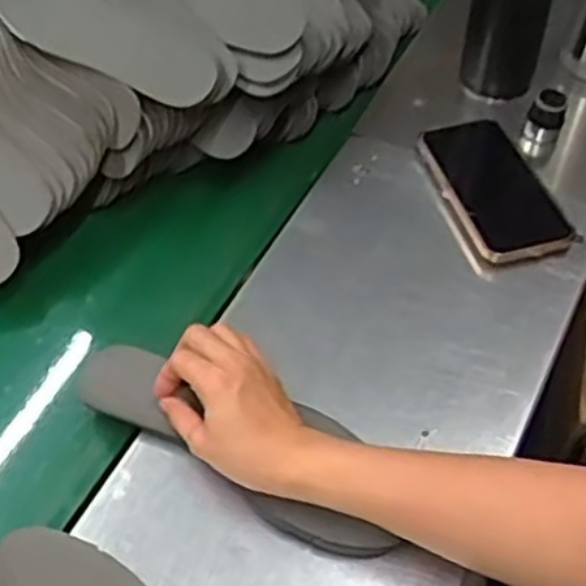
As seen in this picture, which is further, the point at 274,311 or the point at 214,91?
the point at 214,91

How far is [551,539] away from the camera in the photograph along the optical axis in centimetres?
48.0

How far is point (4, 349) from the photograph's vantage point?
0.705 m

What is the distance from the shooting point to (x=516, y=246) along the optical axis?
701 millimetres

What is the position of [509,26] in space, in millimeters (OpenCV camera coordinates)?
(350, -429, 1438)

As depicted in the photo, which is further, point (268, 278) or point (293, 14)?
point (293, 14)

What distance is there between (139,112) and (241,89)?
0.089m

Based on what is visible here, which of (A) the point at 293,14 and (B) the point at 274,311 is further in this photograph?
(A) the point at 293,14

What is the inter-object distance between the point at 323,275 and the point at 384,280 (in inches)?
1.97

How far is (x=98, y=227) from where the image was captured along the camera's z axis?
31.03 inches

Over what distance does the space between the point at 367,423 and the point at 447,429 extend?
0.057 metres

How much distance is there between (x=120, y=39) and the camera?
29.62 inches

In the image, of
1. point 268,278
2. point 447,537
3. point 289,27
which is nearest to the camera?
point 447,537

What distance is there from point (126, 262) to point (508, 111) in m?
0.379

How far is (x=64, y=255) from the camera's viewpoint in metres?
0.765

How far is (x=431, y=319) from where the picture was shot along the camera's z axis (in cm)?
68.0

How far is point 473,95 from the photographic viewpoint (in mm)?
841

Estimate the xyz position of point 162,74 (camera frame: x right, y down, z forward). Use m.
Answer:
(-0.109, -0.180, 0.731)

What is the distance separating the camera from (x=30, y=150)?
74.1 centimetres

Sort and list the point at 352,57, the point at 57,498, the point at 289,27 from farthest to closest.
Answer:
the point at 352,57
the point at 289,27
the point at 57,498

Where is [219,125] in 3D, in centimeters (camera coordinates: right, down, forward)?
(-6.5, -14.6, 77.2)

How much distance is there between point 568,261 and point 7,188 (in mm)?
468

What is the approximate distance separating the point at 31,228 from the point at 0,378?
0.125m
